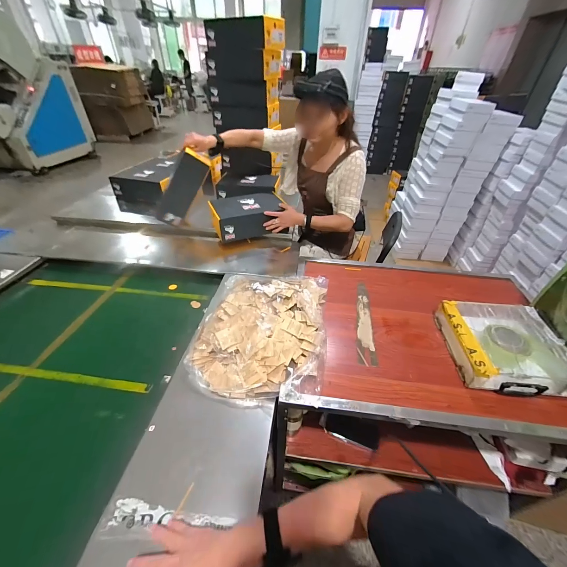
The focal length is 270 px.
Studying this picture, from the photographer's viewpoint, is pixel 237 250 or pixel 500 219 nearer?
pixel 237 250

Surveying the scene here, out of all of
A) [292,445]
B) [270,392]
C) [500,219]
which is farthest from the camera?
[500,219]

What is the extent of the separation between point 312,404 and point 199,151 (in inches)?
42.40

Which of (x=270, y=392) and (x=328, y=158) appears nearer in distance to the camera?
(x=270, y=392)

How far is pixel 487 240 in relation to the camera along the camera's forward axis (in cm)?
198.5

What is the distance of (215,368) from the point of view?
26.35 inches

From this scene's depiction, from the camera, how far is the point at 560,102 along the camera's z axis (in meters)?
1.46

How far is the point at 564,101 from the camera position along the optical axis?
1434 millimetres

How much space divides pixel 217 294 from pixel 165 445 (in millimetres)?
480

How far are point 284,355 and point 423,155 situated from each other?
2.22 metres

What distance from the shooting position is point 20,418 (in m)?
0.61

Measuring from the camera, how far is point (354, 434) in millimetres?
869

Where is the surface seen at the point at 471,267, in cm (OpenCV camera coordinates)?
(150.5, -13.2, 215.1)

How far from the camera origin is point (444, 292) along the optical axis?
959mm

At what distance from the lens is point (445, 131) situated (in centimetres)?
192.2

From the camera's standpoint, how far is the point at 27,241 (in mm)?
1214

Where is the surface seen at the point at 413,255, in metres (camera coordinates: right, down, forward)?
(1.187, -0.259, 2.444)

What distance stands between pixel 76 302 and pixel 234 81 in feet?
4.23

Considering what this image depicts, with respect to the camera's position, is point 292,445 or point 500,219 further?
point 500,219

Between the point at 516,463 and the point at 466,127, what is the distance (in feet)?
6.20

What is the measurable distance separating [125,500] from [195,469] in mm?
126

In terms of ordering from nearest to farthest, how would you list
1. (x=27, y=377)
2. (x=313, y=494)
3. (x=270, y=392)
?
1. (x=313, y=494)
2. (x=270, y=392)
3. (x=27, y=377)

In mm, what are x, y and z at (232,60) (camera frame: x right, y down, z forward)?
(-245, -1079, 1299)
